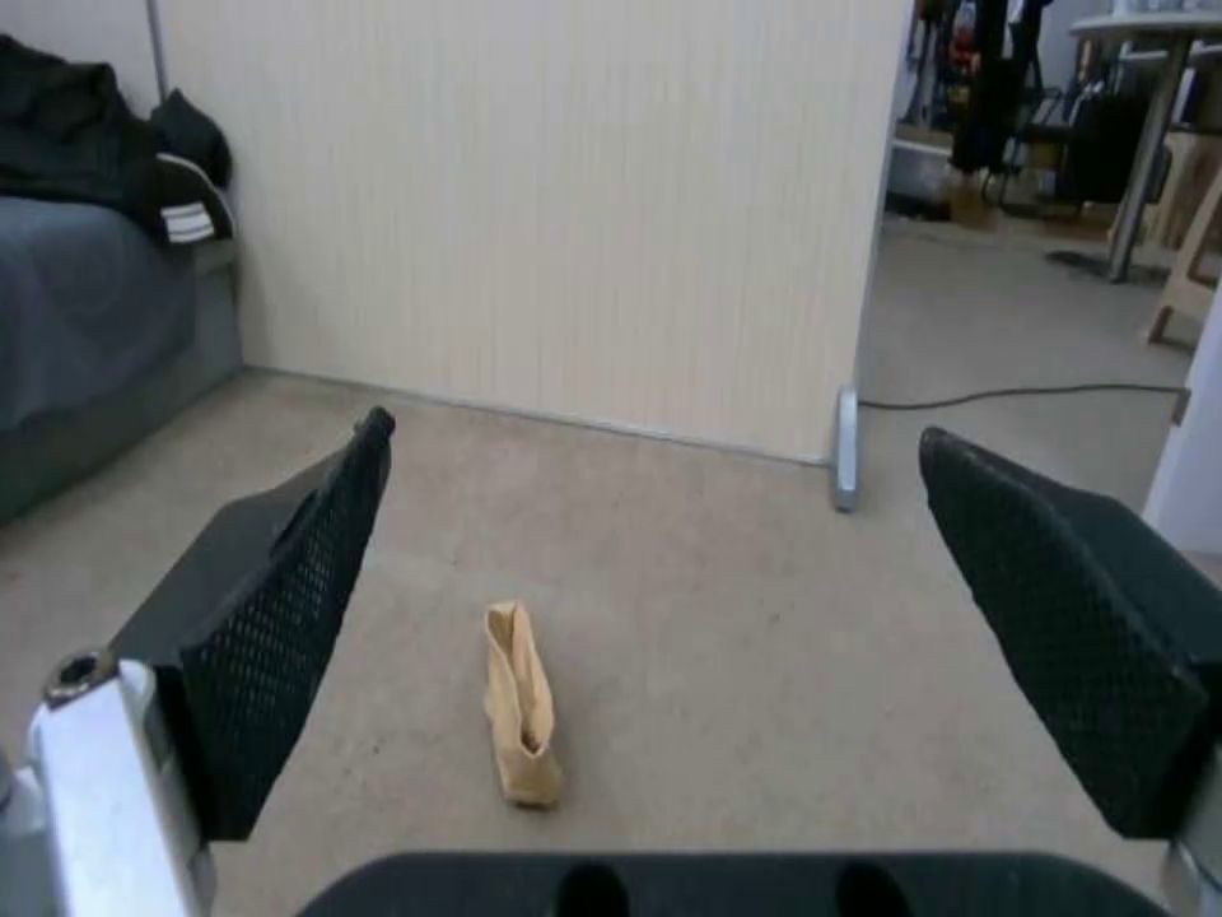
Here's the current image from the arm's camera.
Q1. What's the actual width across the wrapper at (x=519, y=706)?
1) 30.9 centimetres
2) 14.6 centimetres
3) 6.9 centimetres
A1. 3

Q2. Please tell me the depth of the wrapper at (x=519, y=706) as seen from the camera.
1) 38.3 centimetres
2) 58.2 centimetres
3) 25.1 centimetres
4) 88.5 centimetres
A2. 2

